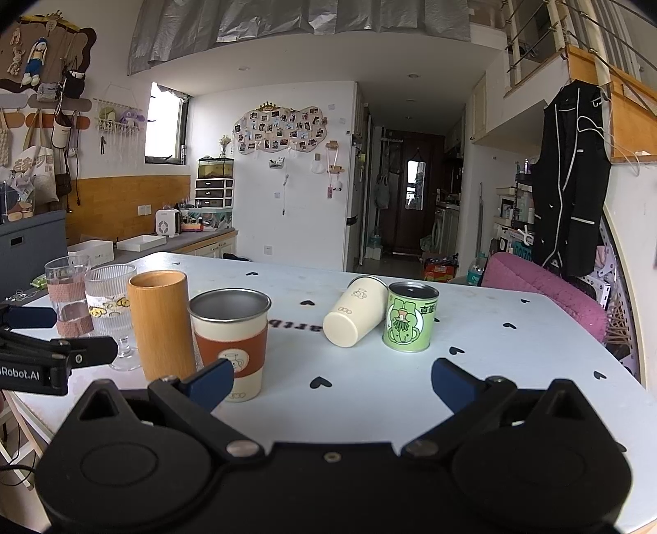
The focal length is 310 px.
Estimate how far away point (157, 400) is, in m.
0.071
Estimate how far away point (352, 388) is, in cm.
32.3
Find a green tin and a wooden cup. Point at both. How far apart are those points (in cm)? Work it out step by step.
Green tin: at (411, 301), depth ≈ 38.4 cm
Wooden cup: at (158, 295), depth ≈ 25.7 cm
Difference in the image plane ≈ 26.6 cm
Depth difference = 38.4 - 25.7 = 12.7 cm
Straight-line distance = √(difference in the image plane² + depth difference²) = √(26.6² + 12.7²) = 29.5 cm
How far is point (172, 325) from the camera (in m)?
0.274
